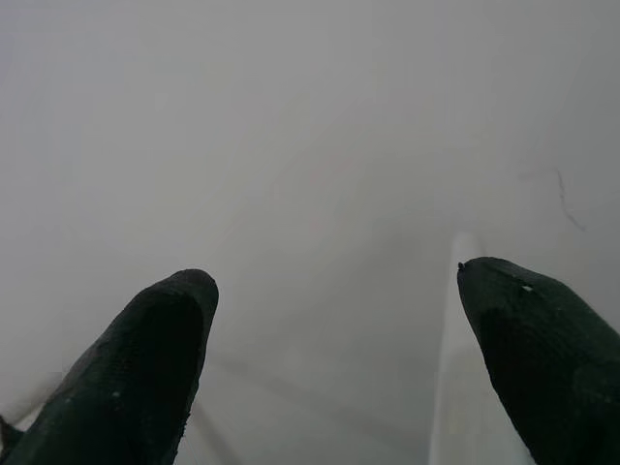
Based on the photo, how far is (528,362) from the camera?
2.77 inches

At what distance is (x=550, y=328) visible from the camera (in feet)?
0.22

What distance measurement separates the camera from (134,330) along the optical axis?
0.07m

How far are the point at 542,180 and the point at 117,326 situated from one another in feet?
1.56

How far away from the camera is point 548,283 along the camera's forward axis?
0.253ft

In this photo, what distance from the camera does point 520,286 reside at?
0.08 m

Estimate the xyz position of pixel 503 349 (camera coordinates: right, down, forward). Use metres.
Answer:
(0.036, 0.022, 0.077)

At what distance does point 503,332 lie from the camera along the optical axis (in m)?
0.08

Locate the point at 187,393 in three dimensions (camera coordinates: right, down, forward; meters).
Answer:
(-0.028, 0.035, 0.087)

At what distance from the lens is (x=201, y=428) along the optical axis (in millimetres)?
663

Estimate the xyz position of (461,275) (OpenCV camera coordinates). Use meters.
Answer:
(0.038, 0.011, 0.105)

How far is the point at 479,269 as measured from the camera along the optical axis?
0.10 meters

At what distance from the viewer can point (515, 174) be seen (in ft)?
1.48
